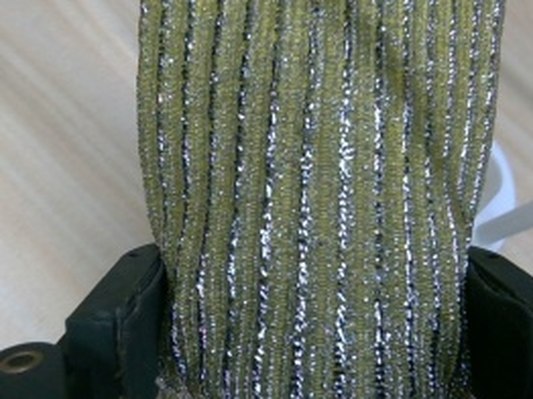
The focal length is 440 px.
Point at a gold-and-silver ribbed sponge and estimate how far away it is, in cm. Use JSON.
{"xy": [318, 102], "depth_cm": 7.0}
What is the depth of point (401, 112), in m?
0.07
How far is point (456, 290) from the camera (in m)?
0.08
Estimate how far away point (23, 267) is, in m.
0.15
